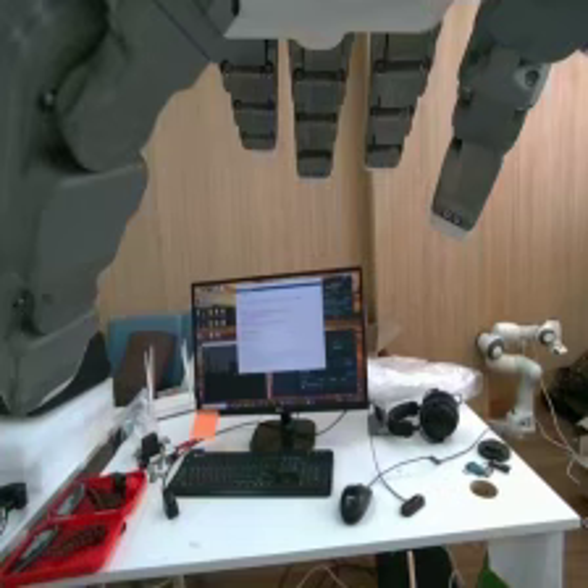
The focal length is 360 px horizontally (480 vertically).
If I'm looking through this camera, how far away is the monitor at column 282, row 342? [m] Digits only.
1.096
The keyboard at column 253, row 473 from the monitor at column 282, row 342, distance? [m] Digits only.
0.295
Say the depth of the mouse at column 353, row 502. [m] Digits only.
0.804
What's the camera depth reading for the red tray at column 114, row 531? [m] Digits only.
0.797
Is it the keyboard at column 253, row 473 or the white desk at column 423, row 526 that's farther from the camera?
keyboard
